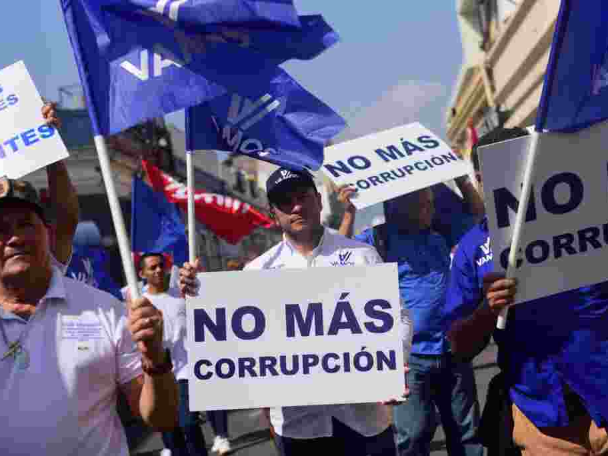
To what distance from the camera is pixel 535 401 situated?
351cm

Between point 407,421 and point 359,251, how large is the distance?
1513mm

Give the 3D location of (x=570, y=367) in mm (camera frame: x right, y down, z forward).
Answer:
(994, 521, 3446)

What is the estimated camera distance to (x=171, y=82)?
11.9ft

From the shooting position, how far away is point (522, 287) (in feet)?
10.8

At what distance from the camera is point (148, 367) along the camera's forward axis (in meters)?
2.90

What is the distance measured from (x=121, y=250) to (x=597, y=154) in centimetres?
175

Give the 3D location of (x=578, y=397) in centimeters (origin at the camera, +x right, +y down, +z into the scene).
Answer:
(103, 64, 348)

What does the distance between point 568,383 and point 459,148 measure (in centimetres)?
2977

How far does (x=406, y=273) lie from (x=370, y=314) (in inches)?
77.4

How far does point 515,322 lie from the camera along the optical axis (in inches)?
140

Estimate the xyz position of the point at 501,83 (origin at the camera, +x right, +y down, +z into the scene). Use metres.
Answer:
(4.86, -3.57, 22.70)

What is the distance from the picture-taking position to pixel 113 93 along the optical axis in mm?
3334

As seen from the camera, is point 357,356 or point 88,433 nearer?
point 88,433

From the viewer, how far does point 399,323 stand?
3977 mm

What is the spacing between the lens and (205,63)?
12.3 feet

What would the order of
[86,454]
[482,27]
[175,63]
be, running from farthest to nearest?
[482,27] → [175,63] → [86,454]

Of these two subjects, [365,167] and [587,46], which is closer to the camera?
[587,46]

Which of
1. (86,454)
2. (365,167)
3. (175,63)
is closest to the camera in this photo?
(86,454)

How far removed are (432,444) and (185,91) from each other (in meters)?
5.00

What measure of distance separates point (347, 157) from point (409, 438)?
197 centimetres

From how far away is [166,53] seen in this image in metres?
3.64

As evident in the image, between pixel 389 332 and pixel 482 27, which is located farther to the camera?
pixel 482 27
